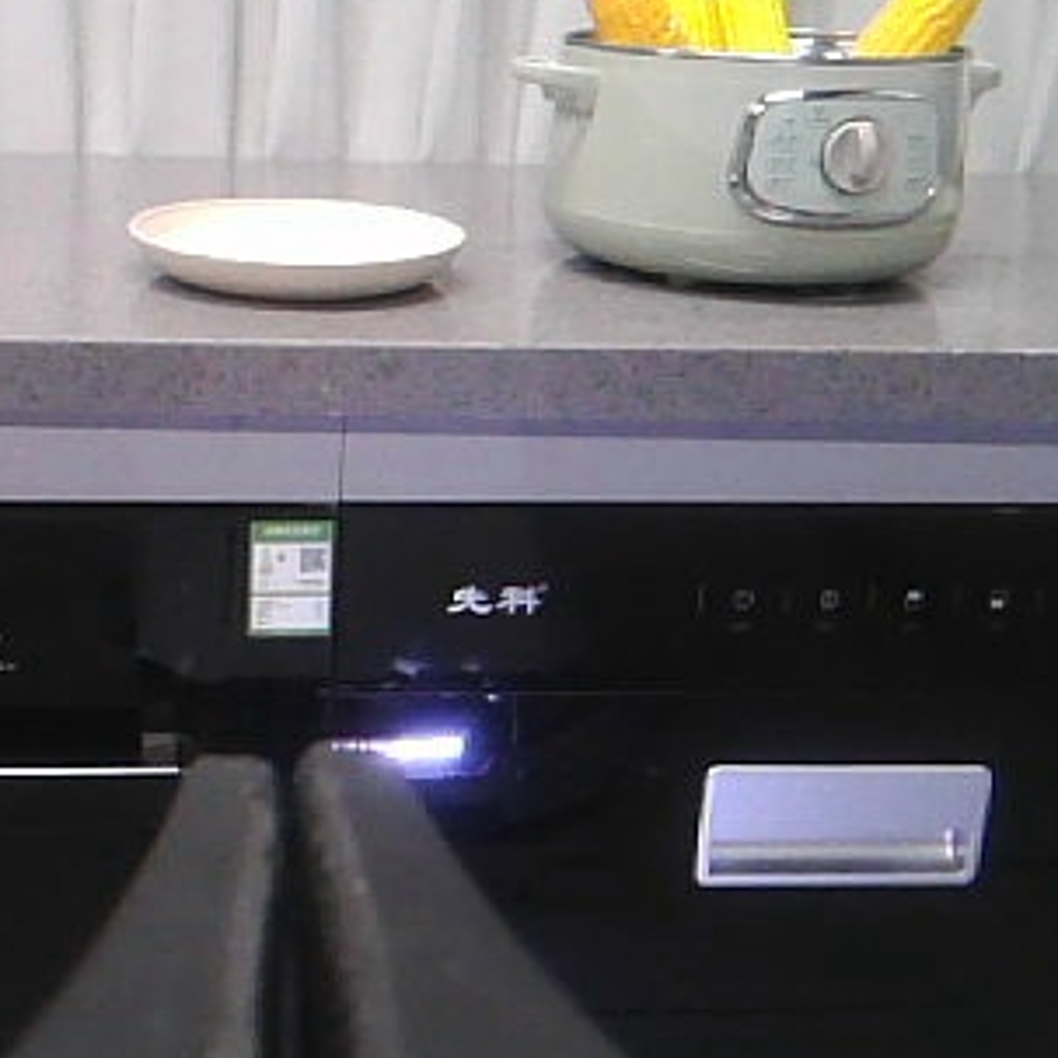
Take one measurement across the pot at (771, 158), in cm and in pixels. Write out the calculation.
Real size ≈ 22.8 cm
Edges: (549, 158), (961, 158)
Apparent size = 961 - 549 = 412 px
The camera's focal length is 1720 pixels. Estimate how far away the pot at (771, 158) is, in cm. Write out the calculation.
Distance = focal length * real size / apparent size = 1720 * 22.8 / 412 = 95.2 cm
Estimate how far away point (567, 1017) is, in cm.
8.1
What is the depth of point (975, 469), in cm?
88.8
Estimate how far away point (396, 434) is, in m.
0.878
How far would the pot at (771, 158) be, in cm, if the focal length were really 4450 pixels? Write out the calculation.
Distance = focal length * real size / apparent size = 4450 * 22.8 / 412 = 246.3 cm
